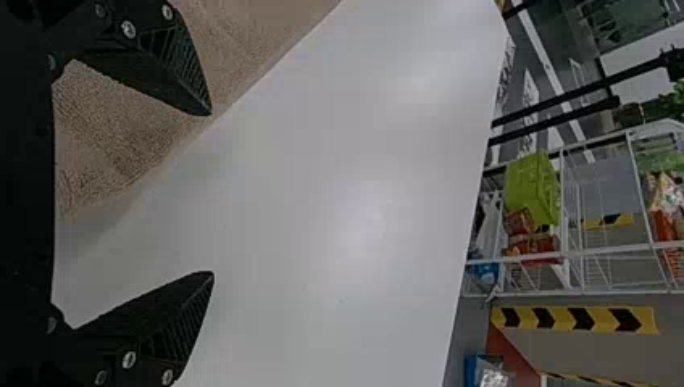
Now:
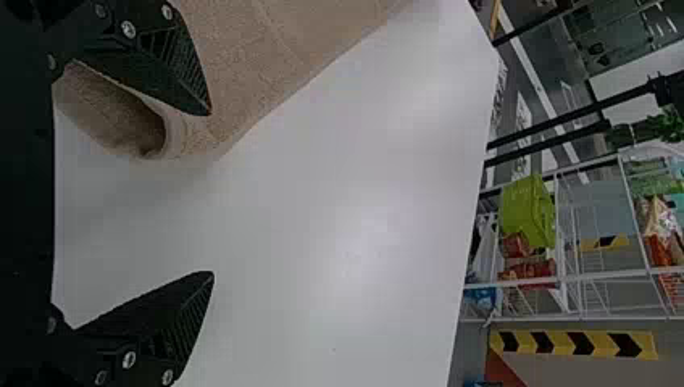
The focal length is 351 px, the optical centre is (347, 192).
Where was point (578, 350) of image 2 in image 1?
[578, 325]
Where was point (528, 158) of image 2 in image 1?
[534, 137]
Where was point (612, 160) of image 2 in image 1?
[620, 136]
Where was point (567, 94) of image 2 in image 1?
[576, 72]
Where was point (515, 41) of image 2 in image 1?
[523, 14]
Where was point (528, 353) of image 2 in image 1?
[529, 329]
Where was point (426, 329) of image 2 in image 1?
[431, 289]
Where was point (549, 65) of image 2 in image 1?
[558, 41]
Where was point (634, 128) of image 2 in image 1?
[644, 107]
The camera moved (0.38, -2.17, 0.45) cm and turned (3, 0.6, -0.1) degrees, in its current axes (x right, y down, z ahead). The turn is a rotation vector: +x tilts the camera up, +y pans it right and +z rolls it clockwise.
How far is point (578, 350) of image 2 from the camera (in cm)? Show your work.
Same point in image 1: (578, 325)
Lens distortion: small
With the camera's turn undone = (578, 325) rotated by (-3, -0.6, 0.1) degrees = (577, 346)
Disparity in y = 346 − 350 = -4 px, too small to triangulate
Depth by eye ≈ 183.8 cm
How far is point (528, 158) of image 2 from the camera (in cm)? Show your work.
Same point in image 1: (534, 137)
Lens distortion: small
With the camera's turn undone = (534, 137) rotated by (-3, -0.6, 0.1) degrees = (528, 156)
Disparity in y = 156 − 158 = -2 px, too small to triangulate
Depth by eye ≈ 387.8 cm
